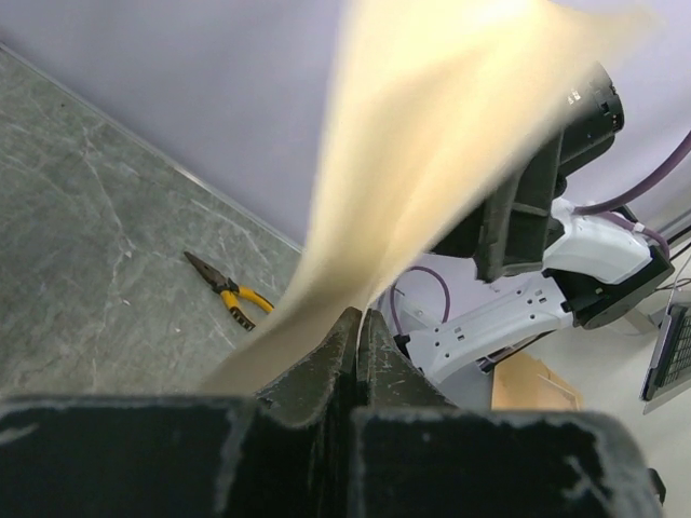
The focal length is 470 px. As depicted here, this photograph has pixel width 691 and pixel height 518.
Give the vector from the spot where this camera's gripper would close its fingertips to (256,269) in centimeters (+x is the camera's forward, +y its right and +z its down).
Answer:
(58.6, -14.2, -0.2)

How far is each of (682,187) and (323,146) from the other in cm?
59.0

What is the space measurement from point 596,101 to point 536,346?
0.92 meters

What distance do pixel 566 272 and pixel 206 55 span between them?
59.4 cm

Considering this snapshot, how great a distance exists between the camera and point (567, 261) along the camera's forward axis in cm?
41.2

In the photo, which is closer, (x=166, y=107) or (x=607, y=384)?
(x=166, y=107)

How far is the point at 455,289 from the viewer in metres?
0.87

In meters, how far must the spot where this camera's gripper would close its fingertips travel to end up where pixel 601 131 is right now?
0.21

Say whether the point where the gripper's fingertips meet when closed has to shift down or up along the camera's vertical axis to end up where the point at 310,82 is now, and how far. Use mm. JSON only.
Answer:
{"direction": "up", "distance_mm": 281}

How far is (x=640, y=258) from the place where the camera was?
0.44m

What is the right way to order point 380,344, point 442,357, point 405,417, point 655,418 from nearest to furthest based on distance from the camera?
1. point 405,417
2. point 380,344
3. point 442,357
4. point 655,418

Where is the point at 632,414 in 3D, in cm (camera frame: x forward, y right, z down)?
(124.6, 81.1, 44.2)

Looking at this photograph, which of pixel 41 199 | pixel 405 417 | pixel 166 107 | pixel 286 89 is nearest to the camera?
pixel 405 417

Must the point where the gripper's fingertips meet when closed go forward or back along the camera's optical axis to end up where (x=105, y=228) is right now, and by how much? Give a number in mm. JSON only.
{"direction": "forward", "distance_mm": 481}

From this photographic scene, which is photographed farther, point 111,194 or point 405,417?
point 111,194

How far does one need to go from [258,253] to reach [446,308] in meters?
0.38

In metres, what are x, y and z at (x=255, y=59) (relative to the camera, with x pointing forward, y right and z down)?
(0.700, -0.131, -0.294)

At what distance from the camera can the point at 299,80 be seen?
70.2cm

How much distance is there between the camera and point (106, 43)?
0.74m

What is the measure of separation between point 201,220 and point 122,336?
23.5 centimetres

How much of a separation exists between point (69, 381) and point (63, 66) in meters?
0.55

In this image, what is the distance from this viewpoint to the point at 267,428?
41 mm

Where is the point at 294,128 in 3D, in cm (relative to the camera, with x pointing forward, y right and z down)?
(74.9, -8.0, -20.6)

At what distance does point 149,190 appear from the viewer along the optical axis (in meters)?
0.71

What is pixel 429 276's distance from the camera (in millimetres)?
866

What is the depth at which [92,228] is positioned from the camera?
620mm

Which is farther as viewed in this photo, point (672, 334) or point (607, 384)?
point (607, 384)
